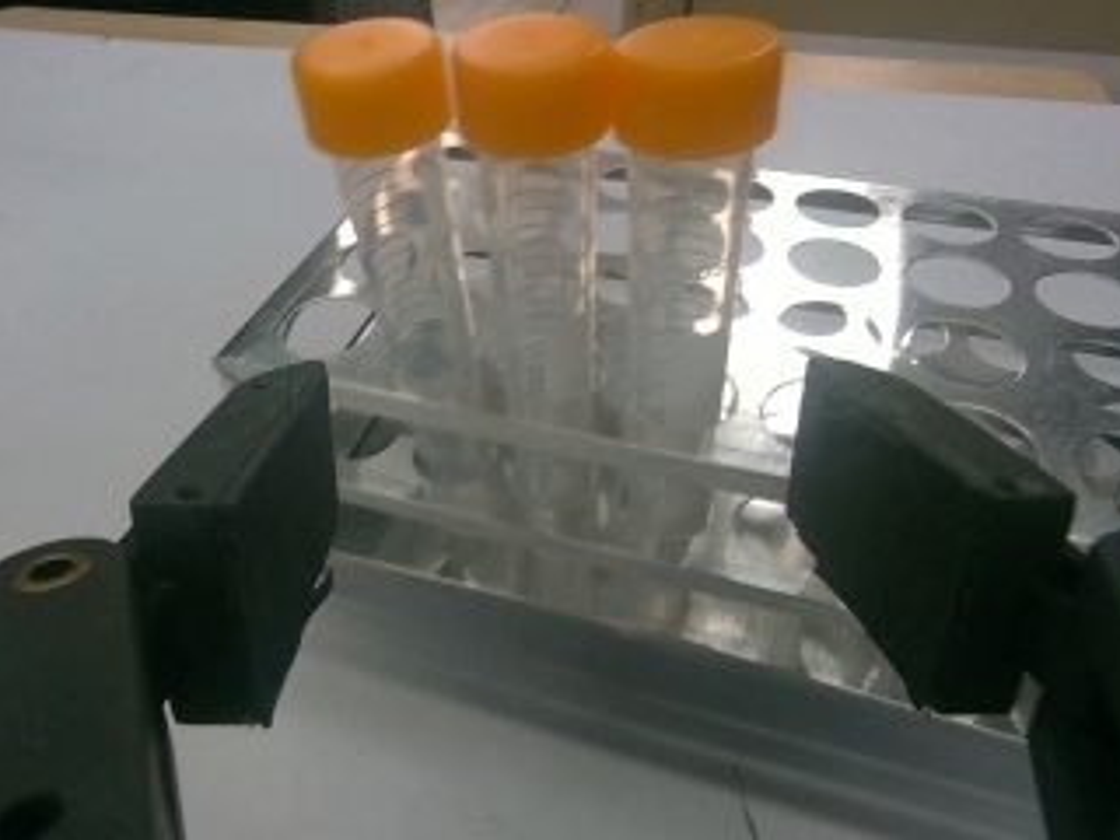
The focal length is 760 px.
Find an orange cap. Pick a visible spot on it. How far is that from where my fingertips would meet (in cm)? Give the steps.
Where the fingertips would meet: pixel (570, 464), depth ≈ 11.2 cm
Orange cap: pixel (698, 64), depth ≈ 8.7 cm
Ahead = object depth - fingertip depth = 8.7 - 11.2 = -2.5 cm
Right of the fingertips ≈ 1.3 cm
Down from the fingertips ≈ -4.7 cm
Distance = √(ahead² + right² + down²) = √((-2.5)² + 1.3² + (-4.7)²) = 5.5 cm
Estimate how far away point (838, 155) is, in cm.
33.9
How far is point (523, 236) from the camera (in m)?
0.11
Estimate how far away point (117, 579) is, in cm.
6.8
